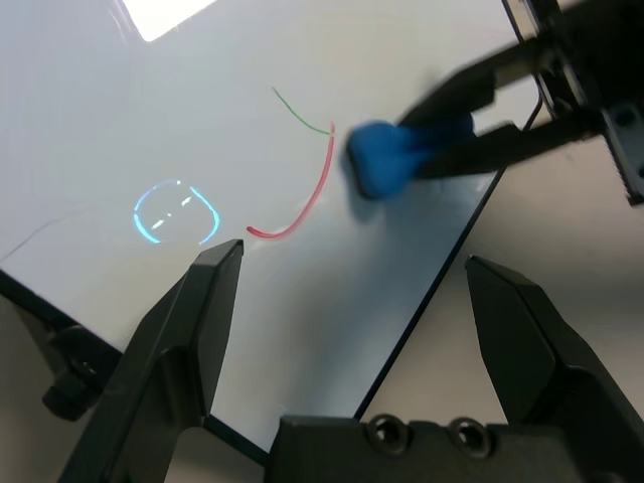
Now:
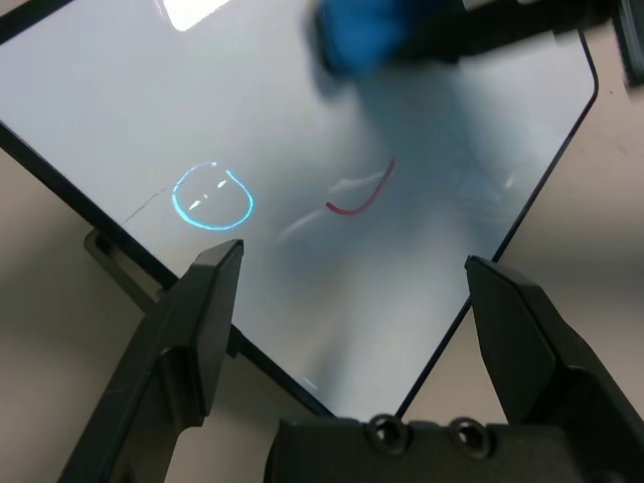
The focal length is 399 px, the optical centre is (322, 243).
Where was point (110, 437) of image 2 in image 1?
on the gripper
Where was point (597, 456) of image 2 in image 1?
on the gripper
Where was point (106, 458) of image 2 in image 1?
on the gripper
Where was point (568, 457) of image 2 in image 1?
on the gripper
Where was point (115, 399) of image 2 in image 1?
on the gripper
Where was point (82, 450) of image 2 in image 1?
on the gripper
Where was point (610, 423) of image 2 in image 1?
on the gripper
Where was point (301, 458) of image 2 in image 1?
on the gripper
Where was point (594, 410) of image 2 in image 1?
on the gripper
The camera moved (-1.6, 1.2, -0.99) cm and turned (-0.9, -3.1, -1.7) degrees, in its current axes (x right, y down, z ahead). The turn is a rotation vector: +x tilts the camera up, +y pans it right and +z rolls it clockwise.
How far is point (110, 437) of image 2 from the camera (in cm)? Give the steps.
In image 1: it moves with the camera, so can't triangulate
Depth ≈ 5.9 cm
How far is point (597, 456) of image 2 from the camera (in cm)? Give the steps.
In image 1: it moves with the camera, so can't triangulate
Depth ≈ 7.2 cm
